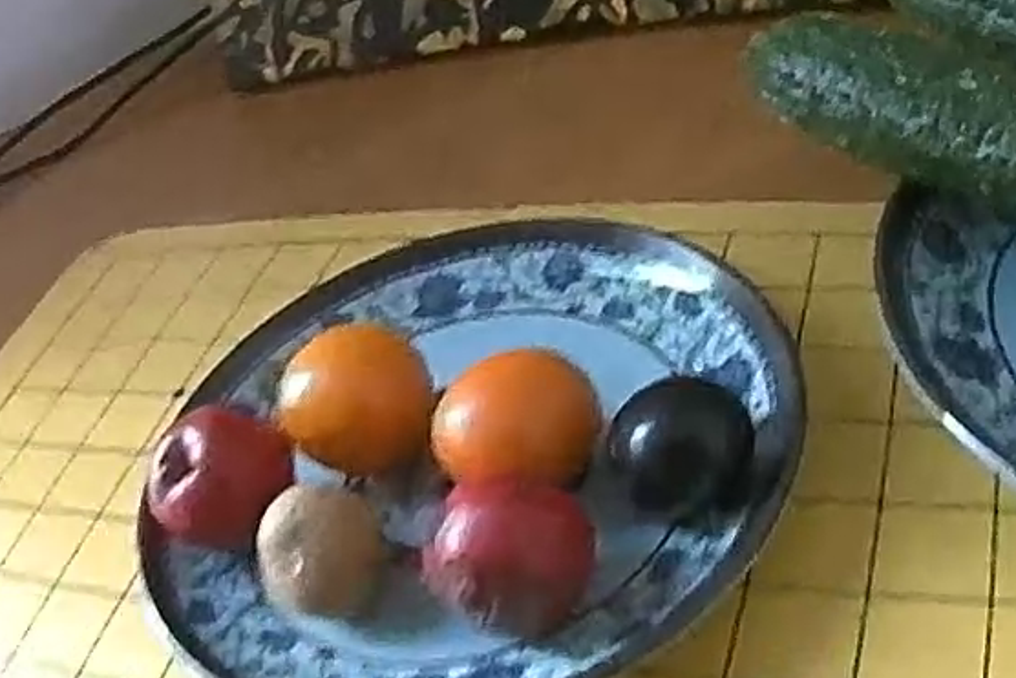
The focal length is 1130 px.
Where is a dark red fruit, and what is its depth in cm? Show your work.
Position in the image: (216, 468)
Edge pixels: (175, 536), (254, 417)
Size in pixels = √((254 − 175)² + (536 − 417)²) = 143 px
Real size ≈ 3.0 cm
Depth = focal length × real size / size in pixels = 1130 × 3.0 / 143 = 23.7 cm
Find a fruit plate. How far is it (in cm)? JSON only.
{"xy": [633, 304], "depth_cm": 26.9}
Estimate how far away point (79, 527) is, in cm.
27.2
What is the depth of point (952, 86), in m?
0.23
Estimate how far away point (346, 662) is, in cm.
21.6
